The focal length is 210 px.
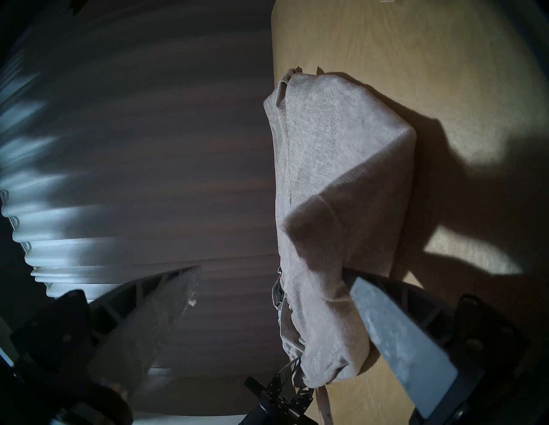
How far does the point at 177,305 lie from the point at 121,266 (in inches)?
63.94

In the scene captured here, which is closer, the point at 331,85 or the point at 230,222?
the point at 331,85

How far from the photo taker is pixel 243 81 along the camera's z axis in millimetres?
901

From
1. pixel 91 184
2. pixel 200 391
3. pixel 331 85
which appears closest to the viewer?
pixel 331 85

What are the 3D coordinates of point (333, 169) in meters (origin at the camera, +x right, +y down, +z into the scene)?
(0.050, -0.034, 0.167)

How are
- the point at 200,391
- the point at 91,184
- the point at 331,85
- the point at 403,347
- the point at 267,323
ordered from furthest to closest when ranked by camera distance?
the point at 200,391
the point at 267,323
the point at 91,184
the point at 331,85
the point at 403,347

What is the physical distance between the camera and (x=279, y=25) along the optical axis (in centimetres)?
35.0

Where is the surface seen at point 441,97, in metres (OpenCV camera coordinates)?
(0.072, -0.048, 0.074)

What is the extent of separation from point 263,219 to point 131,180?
0.765 metres

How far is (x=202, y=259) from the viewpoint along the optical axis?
1.348 m

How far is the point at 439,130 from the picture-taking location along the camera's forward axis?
0.261 feet

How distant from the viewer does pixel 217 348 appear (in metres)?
1.836

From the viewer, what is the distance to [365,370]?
0.542 ft

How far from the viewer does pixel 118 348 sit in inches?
2.13

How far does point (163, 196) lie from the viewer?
112.3cm

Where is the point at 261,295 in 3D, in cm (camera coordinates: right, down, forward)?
(-7.6, 63.6, 155.1)

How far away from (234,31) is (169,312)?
1.098 metres

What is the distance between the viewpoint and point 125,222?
1175mm

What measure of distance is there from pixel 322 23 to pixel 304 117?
0.308ft

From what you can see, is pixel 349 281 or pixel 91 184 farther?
pixel 91 184

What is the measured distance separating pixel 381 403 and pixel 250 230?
1168mm

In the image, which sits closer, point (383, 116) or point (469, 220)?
point (469, 220)

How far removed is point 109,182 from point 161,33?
31.76 inches
